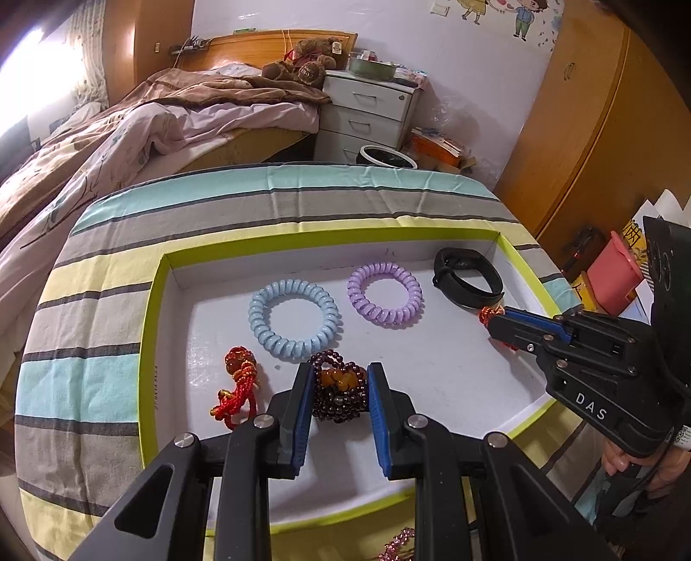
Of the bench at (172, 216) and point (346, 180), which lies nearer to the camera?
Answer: bench at (172, 216)
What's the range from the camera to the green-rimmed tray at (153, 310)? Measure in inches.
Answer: 4.5
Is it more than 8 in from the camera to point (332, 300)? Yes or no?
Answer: No.
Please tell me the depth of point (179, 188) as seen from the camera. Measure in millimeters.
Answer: 224
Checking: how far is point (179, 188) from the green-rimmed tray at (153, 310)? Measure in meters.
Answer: 0.181
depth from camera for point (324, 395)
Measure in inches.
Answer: 4.5
